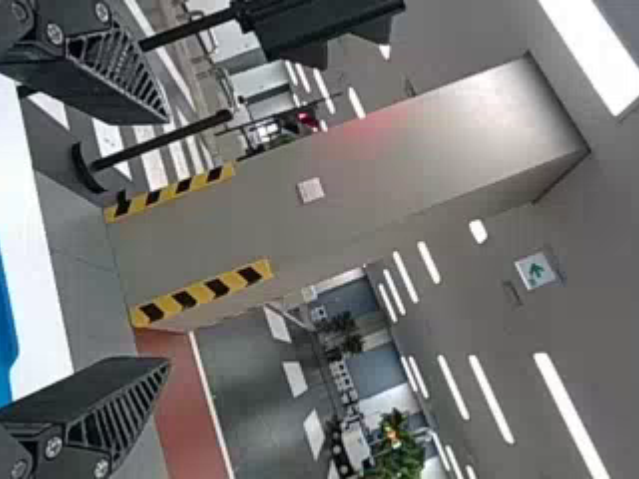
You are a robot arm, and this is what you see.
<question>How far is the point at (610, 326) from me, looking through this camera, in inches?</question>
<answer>approx. 110.9 in</answer>
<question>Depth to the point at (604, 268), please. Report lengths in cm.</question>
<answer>approx. 264.5 cm</answer>
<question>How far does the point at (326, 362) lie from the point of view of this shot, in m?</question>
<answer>approx. 10.828 m</answer>
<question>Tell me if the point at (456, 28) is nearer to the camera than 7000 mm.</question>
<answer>yes</answer>
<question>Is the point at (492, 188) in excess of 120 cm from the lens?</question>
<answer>yes</answer>
